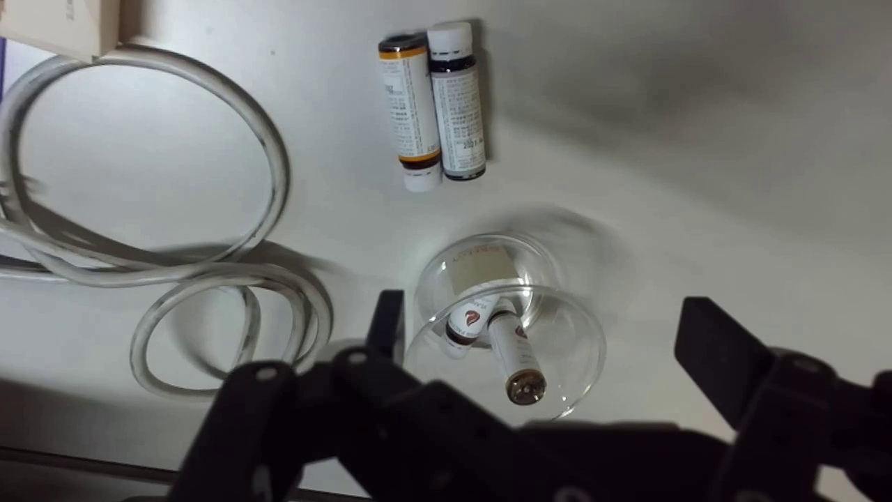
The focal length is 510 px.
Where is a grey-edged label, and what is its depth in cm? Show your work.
Position in the image: (457, 115)
Edges: (454, 72), (466, 174)
Size in pixels = sqrt((466 - 454)**2 + (174 - 72)**2) = 103 px
Physical size ~ 5.4 cm
Depth = focal length * physical size / size in pixels = 510 * 5.4 / 103 = 26.7 cm
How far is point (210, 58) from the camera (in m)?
0.256
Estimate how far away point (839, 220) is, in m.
0.362
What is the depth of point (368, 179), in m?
0.299
